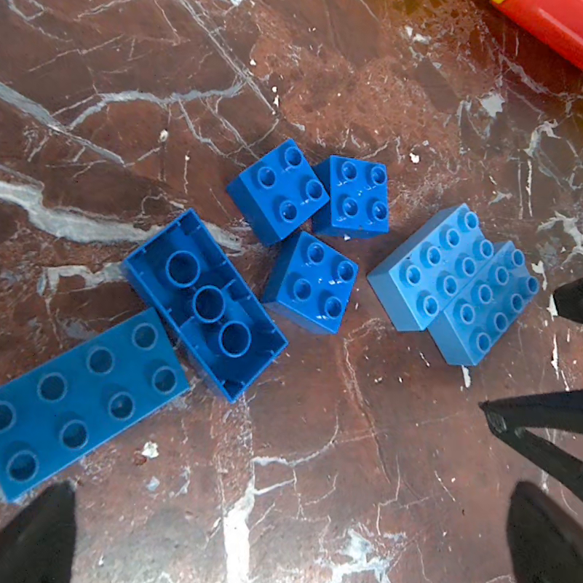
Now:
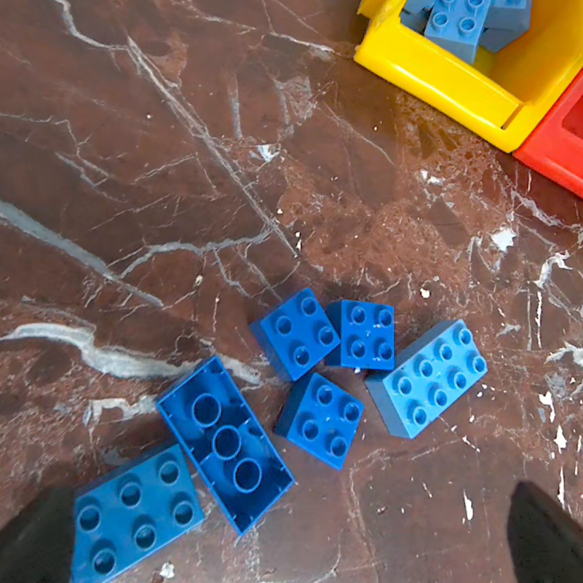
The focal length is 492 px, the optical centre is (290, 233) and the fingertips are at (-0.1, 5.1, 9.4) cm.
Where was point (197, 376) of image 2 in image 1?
[170, 232]
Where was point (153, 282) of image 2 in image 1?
[109, 136]
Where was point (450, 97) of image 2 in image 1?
out of view
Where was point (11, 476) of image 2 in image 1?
out of view
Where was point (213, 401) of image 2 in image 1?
[190, 259]
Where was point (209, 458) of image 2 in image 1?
[190, 321]
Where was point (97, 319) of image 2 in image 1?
[45, 176]
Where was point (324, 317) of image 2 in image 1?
[311, 172]
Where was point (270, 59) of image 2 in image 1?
out of view
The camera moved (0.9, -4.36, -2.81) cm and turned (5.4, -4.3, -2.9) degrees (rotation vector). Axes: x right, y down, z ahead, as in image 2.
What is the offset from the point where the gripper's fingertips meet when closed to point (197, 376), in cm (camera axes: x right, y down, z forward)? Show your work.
Same point in image 1: (170, 232)
Lens distortion: small, but non-square pixels can throw off triangulation
Estimated depth ≈ 22.0 cm
Right of the camera ≈ -4.2 cm
Down from the camera ≈ 6.0 cm
Offset = (right, down, depth) - fingertips = (-4.2, 6.0, 22.0) - (-0.1, 5.1, 9.4) = (-4.1, 0.9, 12.6) cm
Would the fingertips close on that exact spot? no
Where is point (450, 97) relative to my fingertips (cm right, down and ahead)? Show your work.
Same point in image 1: out of view, so can't triangulate
Estimated depth ≈ 29.6 cm
Right of the camera ≈ 9.7 cm
Down from the camera ≈ -7.7 cm
Offset = (right, down, depth) - fingertips = (9.7, -7.7, 29.6) - (-0.1, 5.1, 9.4) = (9.8, -12.8, 20.2) cm
Would the fingertips close on that exact spot? no
